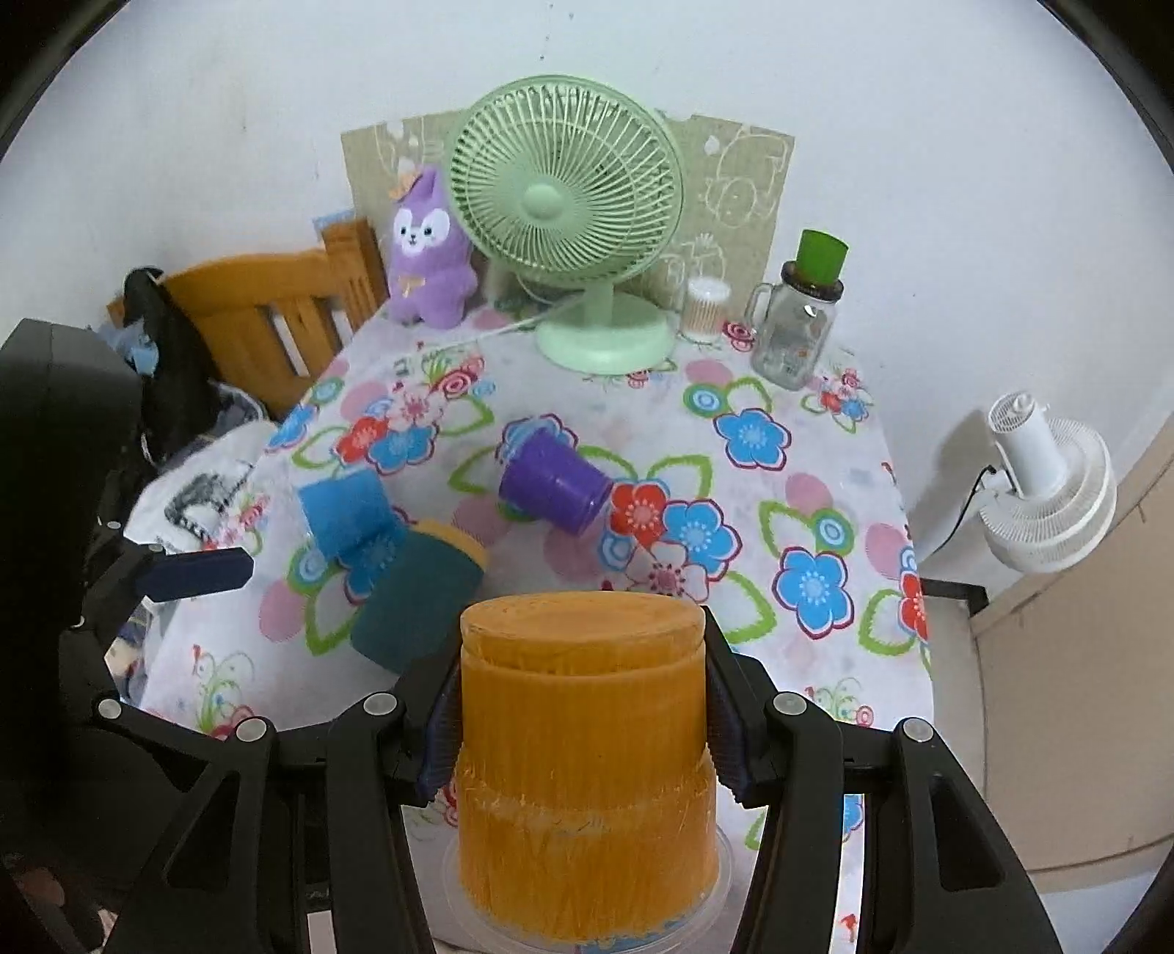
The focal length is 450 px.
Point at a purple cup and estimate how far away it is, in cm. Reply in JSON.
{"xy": [548, 481], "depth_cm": 34.2}
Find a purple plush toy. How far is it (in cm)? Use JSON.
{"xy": [430, 273], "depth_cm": 50.4}
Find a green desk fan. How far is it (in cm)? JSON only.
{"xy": [564, 177], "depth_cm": 28.9}
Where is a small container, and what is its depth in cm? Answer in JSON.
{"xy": [706, 296], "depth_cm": 49.4}
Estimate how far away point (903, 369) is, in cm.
56.8
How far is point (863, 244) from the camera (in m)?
0.441
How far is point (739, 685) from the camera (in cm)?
8.2
